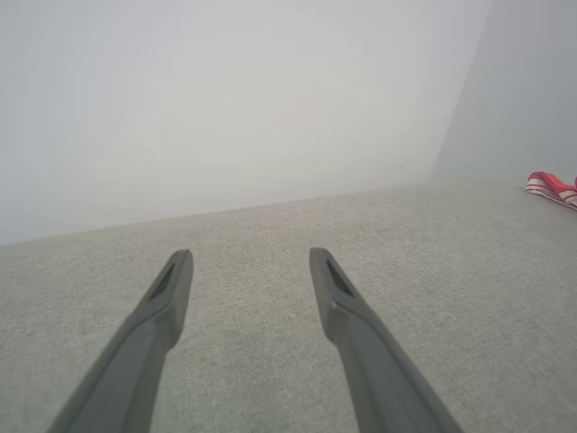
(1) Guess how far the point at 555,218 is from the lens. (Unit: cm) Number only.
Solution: 36.8
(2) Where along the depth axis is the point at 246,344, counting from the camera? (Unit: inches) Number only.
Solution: 7.5
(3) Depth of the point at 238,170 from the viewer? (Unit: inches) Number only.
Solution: 19.6
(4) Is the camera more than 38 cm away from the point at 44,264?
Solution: no
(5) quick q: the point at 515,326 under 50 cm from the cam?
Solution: yes
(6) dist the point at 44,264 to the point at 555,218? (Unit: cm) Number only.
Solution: 54.7
